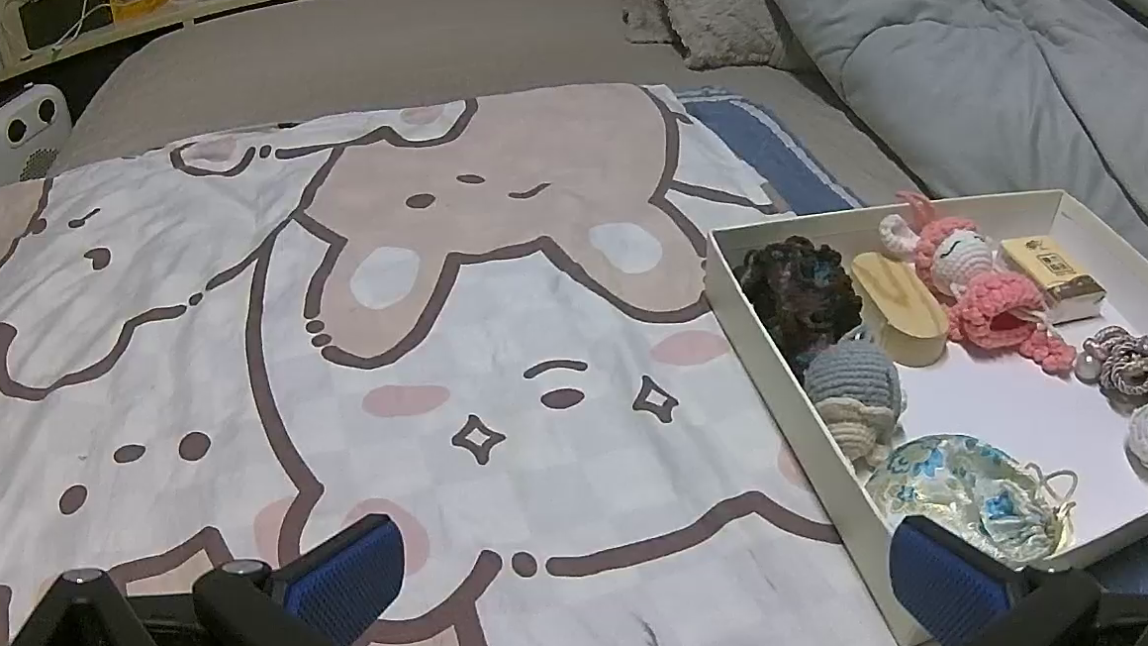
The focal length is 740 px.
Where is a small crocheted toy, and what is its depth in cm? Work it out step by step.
Location: (854, 384)
Endpoints: (830, 346), (889, 443)
Size in the image = sqrt((889 - 830)**2 + (443 - 346)**2) = 114 px
Physical size ~ 5.9 cm
Distance = focal length * physical size / size in the image = 740 * 5.9 / 114 = 38.3 cm
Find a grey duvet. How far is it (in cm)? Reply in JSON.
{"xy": [997, 22], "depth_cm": 66.6}
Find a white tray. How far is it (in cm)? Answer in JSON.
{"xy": [1046, 420], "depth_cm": 40.0}
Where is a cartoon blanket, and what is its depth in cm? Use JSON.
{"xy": [441, 317], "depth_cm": 45.0}
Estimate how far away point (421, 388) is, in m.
0.404
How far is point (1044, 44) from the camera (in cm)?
61.2
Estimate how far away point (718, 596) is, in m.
0.317
